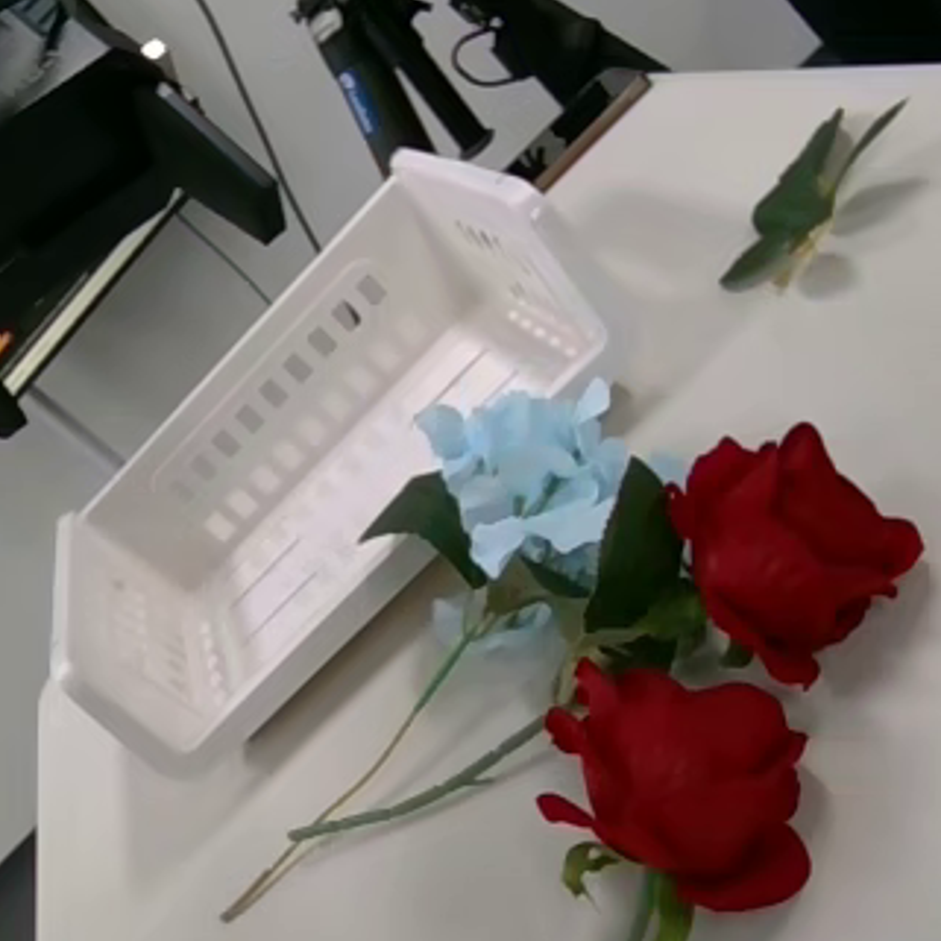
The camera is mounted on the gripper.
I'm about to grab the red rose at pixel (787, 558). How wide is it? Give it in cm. Approximately 7.7 cm.
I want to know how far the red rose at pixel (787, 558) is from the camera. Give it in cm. Close to 37.9 cm.
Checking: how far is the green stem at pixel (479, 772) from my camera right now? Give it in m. Maybe 0.512 m.
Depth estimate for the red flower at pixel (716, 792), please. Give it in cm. The depth is 35.2 cm.
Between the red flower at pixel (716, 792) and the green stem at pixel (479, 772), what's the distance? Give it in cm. roughly 16.8 cm
